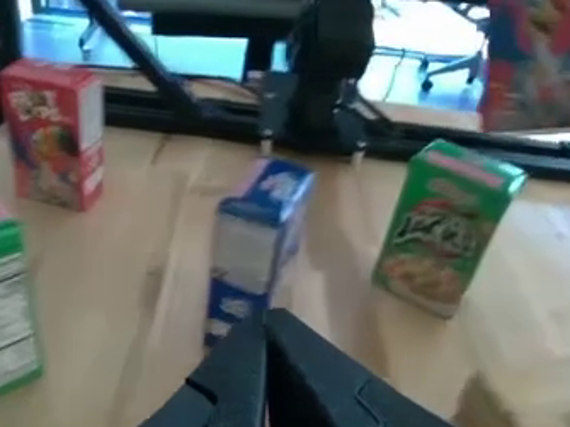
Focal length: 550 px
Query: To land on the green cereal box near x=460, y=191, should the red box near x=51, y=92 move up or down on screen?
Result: down
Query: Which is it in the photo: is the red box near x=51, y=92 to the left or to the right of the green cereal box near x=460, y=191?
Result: left
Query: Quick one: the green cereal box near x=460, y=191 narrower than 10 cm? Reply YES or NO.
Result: YES
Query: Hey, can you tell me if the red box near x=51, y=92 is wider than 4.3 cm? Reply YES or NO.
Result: YES
